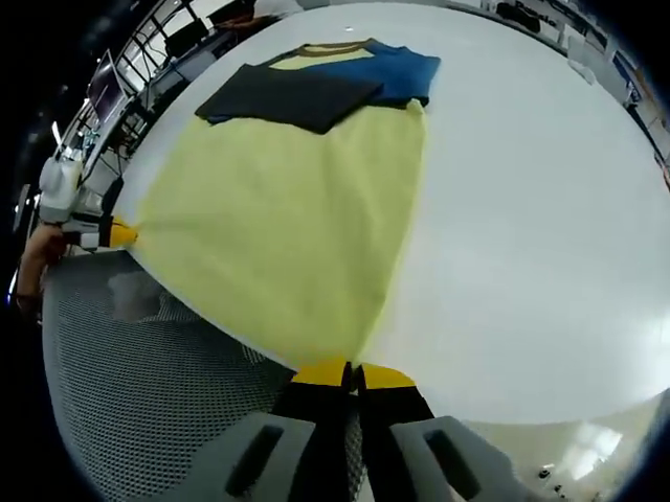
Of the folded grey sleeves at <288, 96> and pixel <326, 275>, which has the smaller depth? Pixel <326, 275>.
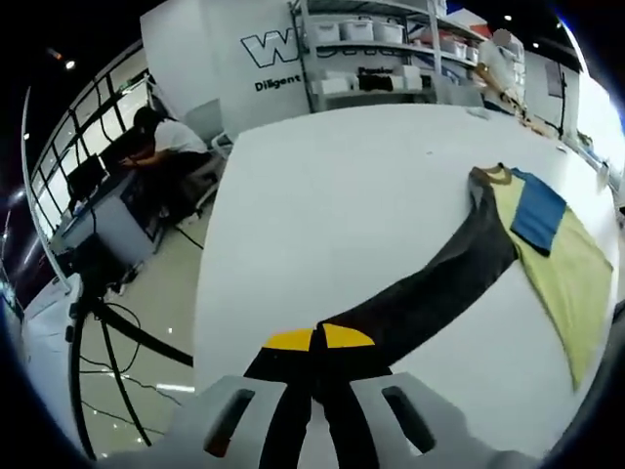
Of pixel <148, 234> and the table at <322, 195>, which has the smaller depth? The table at <322, 195>.
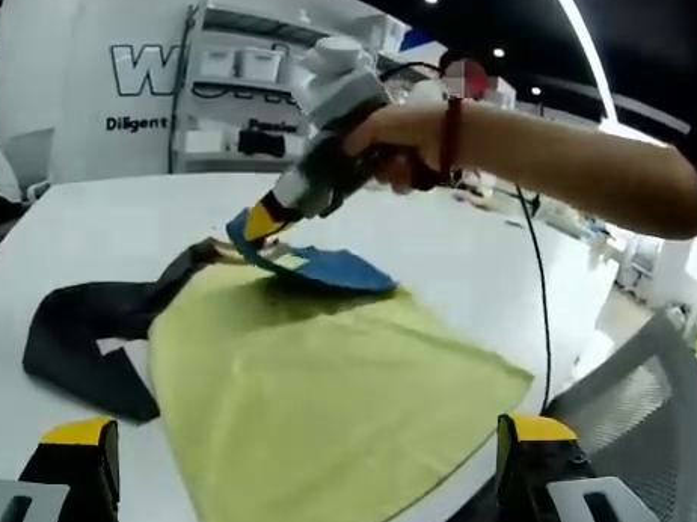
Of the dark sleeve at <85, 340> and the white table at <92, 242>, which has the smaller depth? The dark sleeve.
